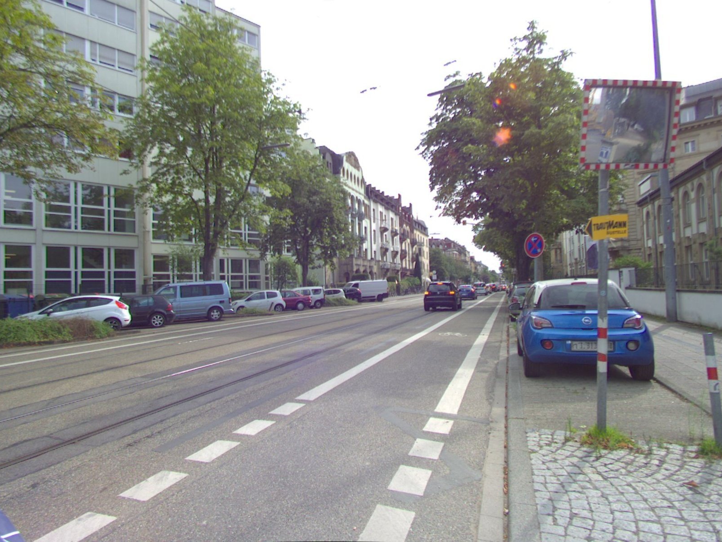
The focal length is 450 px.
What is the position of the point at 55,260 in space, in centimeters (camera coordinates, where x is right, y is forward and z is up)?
(-2000, 2818, 65)

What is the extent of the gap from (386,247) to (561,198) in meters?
63.4

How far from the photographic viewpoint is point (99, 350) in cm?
1400

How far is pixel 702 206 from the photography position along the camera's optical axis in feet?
95.4

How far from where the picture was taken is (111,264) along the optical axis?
26.5 m

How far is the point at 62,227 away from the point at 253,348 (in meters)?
23.1

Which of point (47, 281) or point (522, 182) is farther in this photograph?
point (47, 281)

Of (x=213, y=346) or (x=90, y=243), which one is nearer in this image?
(x=213, y=346)

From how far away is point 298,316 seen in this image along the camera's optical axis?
30702 mm

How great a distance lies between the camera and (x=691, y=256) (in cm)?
3122

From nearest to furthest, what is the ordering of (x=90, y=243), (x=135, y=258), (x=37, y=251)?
(x=37, y=251)
(x=90, y=243)
(x=135, y=258)

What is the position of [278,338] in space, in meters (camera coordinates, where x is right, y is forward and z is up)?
(-3.04, 16.34, -2.40)

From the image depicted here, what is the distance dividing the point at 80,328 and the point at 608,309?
16.0 m

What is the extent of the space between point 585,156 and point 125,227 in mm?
28877

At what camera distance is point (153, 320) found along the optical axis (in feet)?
60.4

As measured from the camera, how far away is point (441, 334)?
1598 cm

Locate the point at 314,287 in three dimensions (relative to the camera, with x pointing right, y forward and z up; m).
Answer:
(-5.04, 48.35, -1.78)

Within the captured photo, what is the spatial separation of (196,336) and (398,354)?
35.5 feet

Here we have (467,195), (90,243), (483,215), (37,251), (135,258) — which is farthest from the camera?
(483,215)

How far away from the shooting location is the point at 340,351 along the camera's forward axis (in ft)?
39.8

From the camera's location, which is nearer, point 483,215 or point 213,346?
point 213,346

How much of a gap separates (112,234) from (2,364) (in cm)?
1689

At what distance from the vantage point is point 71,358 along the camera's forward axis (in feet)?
42.0
